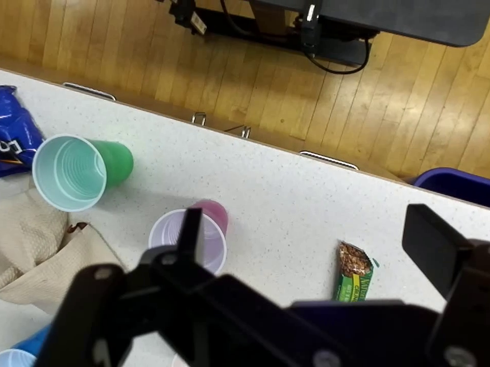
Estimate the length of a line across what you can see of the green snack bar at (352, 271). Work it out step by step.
Physical size ≈ 4.4 cm
Opposite edges: (338, 271), (372, 273)
Apparent size = √((372 − 338)² + (273 − 271)²) = 34 px
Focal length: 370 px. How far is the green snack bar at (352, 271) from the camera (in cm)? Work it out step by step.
Distance from the camera = focal length × physical size ÷ apparent size = 370 × 4.4 ÷ 34 = 47.9 cm
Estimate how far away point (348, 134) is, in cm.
133.9
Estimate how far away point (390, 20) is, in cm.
54.0
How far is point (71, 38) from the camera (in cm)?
143.9
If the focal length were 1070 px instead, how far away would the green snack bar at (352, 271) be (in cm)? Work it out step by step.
Distance from the camera = focal length × physical size ÷ apparent size = 1070 × 4.4 ÷ 34 = 138.5 cm
